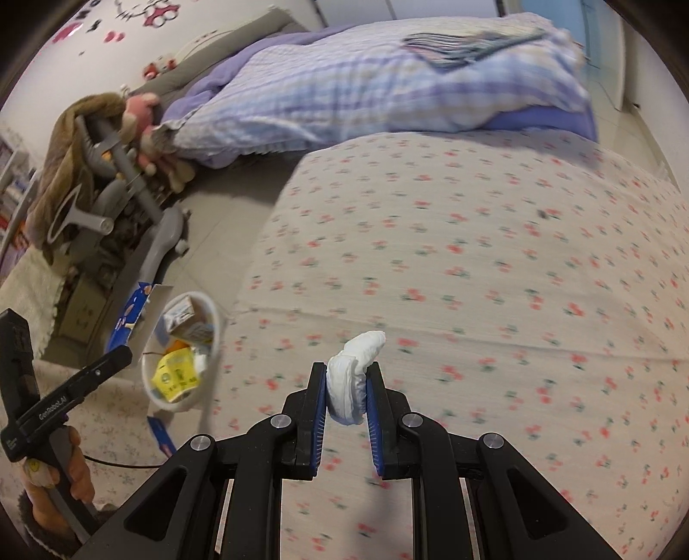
Given the surface at x=182, y=190 and the surface at x=563, y=337, the farther one from the lens is the surface at x=182, y=190.
Given the surface at x=522, y=488 and the surface at x=173, y=211, the farther one from the lens is the surface at x=173, y=211.
Given the surface at x=553, y=447 and the surface at x=283, y=206, the farther one from the lens is the surface at x=283, y=206.
